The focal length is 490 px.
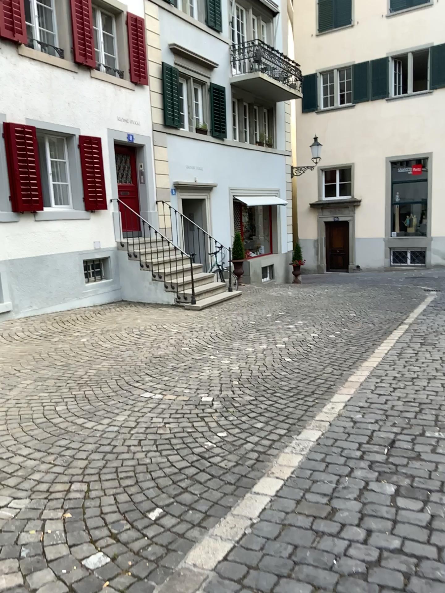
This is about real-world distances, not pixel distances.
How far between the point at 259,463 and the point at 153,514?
2.60 feet

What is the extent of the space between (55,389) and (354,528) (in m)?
2.98

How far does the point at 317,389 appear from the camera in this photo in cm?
435

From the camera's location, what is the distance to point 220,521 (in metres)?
2.37

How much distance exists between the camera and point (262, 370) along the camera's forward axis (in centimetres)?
496

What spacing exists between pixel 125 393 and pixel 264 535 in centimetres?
231

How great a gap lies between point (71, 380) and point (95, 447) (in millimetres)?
1551

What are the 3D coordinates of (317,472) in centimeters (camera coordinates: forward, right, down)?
(282, 54, 102)

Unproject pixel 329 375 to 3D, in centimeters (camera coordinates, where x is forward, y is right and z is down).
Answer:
(473, 101, 77)

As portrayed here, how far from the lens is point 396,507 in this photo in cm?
242

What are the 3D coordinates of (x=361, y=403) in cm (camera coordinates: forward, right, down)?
(395, 111, 87)

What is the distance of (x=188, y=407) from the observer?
3.97 m

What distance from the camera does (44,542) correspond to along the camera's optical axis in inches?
86.6

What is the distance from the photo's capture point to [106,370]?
16.3 ft

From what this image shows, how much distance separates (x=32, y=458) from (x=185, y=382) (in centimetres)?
180

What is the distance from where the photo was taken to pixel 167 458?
3064mm

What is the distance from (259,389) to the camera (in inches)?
173
